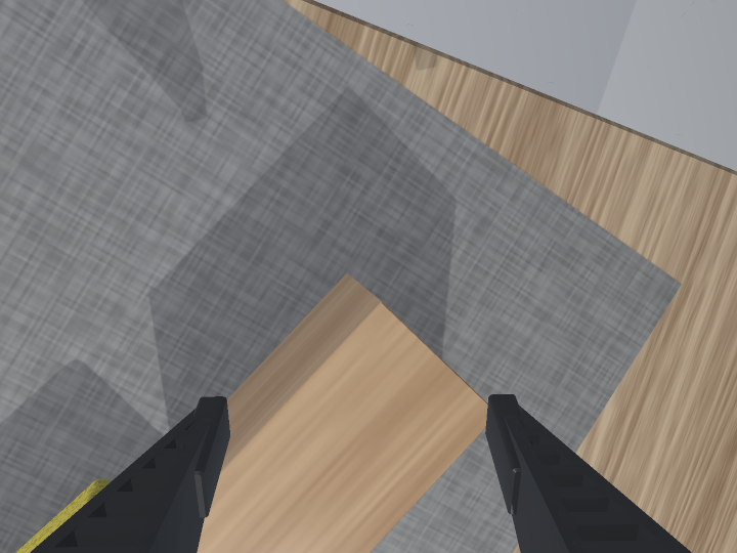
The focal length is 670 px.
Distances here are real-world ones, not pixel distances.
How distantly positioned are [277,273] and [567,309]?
0.355ft

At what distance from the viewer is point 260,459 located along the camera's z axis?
0.177 meters

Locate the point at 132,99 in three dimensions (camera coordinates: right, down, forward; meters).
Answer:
(-0.073, -0.055, 0.206)

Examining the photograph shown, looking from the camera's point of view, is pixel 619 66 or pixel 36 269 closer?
pixel 36 269

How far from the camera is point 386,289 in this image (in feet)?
0.762

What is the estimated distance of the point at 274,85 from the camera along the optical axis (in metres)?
0.214

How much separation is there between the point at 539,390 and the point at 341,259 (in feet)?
0.300

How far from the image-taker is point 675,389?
264 millimetres

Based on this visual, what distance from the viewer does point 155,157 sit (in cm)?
21.0

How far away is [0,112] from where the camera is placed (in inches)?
7.84

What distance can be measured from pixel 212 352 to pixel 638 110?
42.29 inches

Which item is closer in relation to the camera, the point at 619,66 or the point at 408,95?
the point at 408,95

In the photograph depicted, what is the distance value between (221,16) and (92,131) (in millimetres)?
53

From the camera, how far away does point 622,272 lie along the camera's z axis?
9.87 inches

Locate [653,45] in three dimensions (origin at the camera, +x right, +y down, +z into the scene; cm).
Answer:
(47.4, -38.4, 110.9)

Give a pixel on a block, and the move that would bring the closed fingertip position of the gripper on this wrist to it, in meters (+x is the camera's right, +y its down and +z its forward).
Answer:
[338, 433], offset (-0.006, 0.010, 0.023)

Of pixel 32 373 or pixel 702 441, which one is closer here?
pixel 32 373

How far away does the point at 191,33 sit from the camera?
20.7cm
